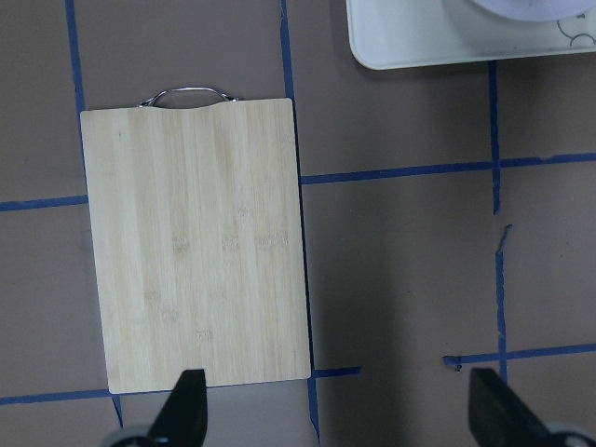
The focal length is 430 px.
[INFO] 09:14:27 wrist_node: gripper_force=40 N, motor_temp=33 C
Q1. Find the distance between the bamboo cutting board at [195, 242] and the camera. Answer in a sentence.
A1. It's 0.506 metres away.

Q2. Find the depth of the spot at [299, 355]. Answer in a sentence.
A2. The spot at [299, 355] sits about 0.520 metres away.

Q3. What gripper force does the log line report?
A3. The log line reports a gripper force of 40 N.

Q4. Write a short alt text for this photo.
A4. Cutting board and white tray on a blue-lined surface

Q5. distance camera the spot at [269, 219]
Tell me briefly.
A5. Estimated at 0.506 metres.

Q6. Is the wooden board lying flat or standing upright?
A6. Lying flat

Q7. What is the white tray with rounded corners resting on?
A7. The white tray is resting on the brown surface marked with blue lines.

